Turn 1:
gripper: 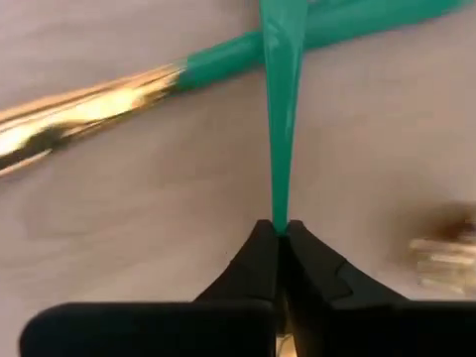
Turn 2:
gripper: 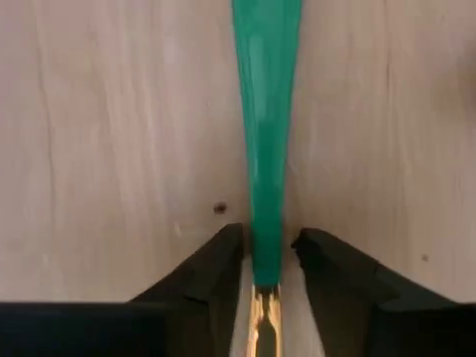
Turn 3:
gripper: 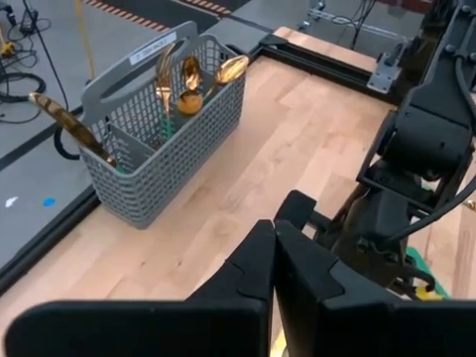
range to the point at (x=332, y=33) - 247.9 cm.
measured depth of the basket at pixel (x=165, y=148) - 43.6 cm.
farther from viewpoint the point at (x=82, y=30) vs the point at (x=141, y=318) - The point at (x=82, y=30).
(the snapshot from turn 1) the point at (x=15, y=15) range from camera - 9.5 cm.
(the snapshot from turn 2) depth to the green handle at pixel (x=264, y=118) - 8.6 cm.
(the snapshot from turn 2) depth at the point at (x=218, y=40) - 8.2 cm.
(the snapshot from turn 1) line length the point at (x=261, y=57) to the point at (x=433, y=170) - 8.2 cm.
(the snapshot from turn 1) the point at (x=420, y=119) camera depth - 11.8 cm.
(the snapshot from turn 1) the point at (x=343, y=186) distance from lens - 12.2 cm.
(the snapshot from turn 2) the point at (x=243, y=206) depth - 9.0 cm.
